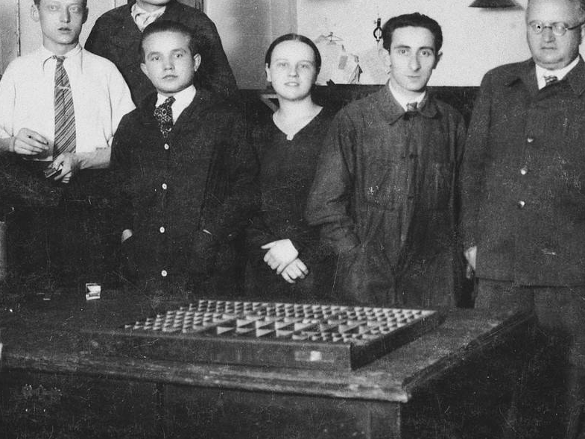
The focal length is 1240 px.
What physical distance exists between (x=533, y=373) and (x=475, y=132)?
82 centimetres

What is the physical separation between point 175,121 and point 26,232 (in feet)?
2.19

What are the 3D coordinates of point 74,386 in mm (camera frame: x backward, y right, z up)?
(-2799, -486, -373)

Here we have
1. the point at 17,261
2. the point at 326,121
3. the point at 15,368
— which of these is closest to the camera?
the point at 15,368

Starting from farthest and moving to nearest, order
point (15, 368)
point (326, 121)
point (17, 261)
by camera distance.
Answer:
point (326, 121) > point (17, 261) > point (15, 368)

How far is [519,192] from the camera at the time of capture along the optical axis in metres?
3.74

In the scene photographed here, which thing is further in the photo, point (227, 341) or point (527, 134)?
point (527, 134)

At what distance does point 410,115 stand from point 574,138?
0.53m

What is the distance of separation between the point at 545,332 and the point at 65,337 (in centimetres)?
152

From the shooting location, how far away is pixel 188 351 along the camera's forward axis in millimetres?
2661

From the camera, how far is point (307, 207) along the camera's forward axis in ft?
13.0

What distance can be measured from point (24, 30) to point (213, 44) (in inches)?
55.5

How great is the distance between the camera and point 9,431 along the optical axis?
3150 mm

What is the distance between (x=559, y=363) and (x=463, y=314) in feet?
2.28

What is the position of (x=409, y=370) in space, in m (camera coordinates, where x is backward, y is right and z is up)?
(-2.52, 0.24, -0.31)

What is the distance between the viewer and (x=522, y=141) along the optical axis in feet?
12.4

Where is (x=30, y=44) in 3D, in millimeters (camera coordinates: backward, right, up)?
(-5980, -1238, 830)

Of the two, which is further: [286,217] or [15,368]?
[286,217]

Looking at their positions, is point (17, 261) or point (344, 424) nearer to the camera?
point (344, 424)

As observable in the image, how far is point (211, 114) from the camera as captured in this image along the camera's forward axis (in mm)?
4011

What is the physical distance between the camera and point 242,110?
4.14 m

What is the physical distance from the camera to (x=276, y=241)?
4.06 m

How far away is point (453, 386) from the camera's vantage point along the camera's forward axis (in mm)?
2736
